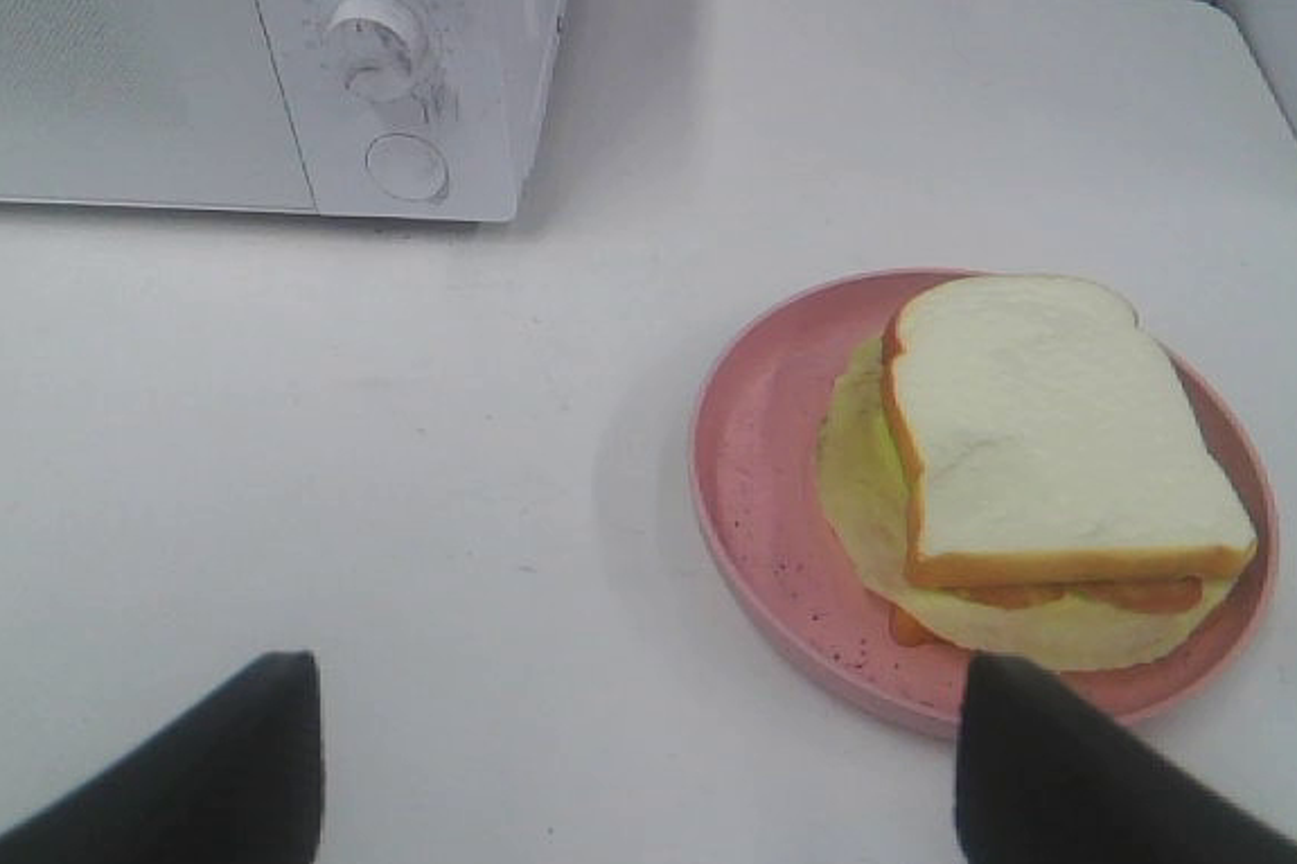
Suppose a bug flipped the camera feed horizontally. Would the sandwich then show up to the left or right of the round button located at (407, 165)?
Answer:
left
To describe the sandwich compared to the round button located at (407, 165) in real life, which word is inaccurate, smaller or bigger?
Answer:
smaller
Suppose the right arm holds the sandwich and the left arm holds the round button located at (407, 165), each across its width. Which arm has its fingers closer together, right arm or left arm?
Answer:
left arm
Working up from the photo's lower edge, would the round button located at (407, 165) be met later than the sandwich?
Answer:
yes
If a tool sweeps the round button located at (407, 165) leftward in the camera image, does the round button located at (407, 165) get closer to the sandwich?
Answer:
no
Suppose the gripper picks items starting from the bottom of the frame and working up. Which of the sandwich or the round button located at (407, 165) does it pick second?
Answer:
the round button
